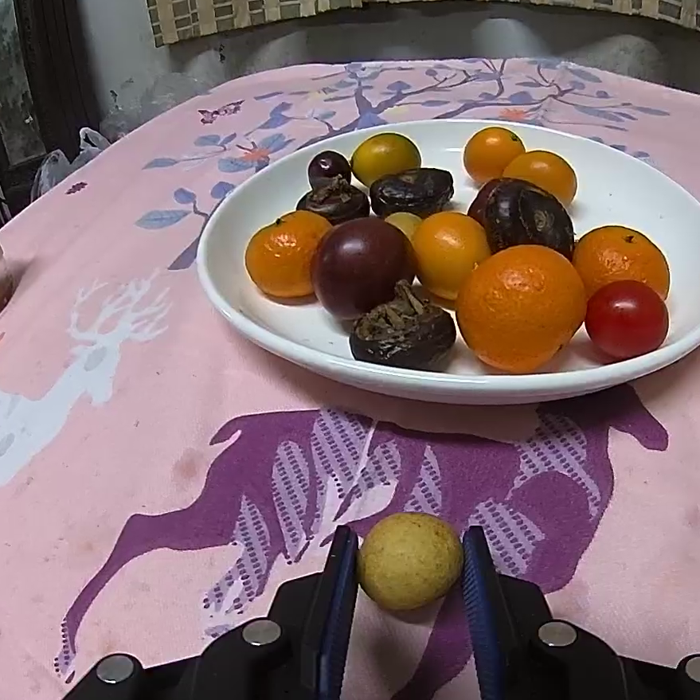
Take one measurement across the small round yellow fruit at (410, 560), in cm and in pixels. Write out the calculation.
Physical size ≈ 2.5 cm
Opposite edges: (410, 512), (410, 612)
Apparent size = 612 − 512 = 100 px
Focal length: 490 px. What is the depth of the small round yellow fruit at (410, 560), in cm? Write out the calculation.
Distance = focal length × physical size / apparent size = 490 × 2.5 / 100 = 12.2 cm
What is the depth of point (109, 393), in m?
0.197
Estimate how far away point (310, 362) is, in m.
0.147
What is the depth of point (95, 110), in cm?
112.8
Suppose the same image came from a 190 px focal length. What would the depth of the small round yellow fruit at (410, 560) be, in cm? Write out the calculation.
Distance = focal length × physical size / apparent size = 190 × 2.5 / 100 = 4.8 cm
